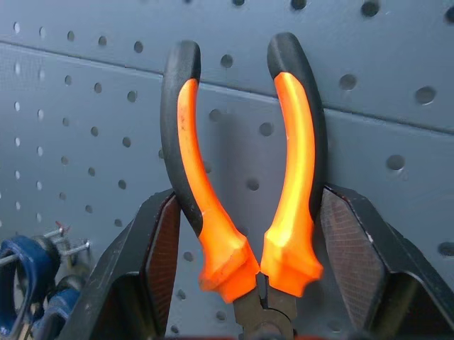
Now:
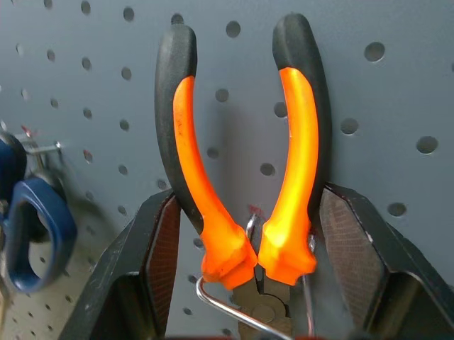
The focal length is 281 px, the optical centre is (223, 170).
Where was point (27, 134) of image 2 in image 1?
[60, 230]
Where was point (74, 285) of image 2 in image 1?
out of view
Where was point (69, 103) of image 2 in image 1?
[103, 212]
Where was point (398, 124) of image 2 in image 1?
hidden
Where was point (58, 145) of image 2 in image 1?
[87, 243]
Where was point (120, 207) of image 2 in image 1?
hidden
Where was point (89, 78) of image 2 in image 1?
[123, 197]
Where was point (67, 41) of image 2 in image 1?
[106, 163]
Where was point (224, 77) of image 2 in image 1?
[247, 218]
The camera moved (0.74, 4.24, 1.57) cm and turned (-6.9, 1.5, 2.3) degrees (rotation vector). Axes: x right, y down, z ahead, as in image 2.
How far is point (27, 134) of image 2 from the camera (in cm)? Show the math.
Match in image 1: (60, 230)
Lens distortion: small
With the camera's turn undone = (60, 230) rotated by (6.9, -1.5, -2.3) degrees = (55, 203)
Disparity in y = 203 - 134 = 69 px
Pixels from centre = 203 - 170 = 33 px
Depth = (focal length * move down - pixels from centre * move ahead) / disparity = (281 * 4.24 - 33 * 1.57) / 69 = (1191.44 - 51.81) / 69 = 1139.63 / 69 = 16.5 cm
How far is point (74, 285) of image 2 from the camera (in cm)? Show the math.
Match in image 1: out of view, so can't triangulate
Estimated depth: about 19.3 cm
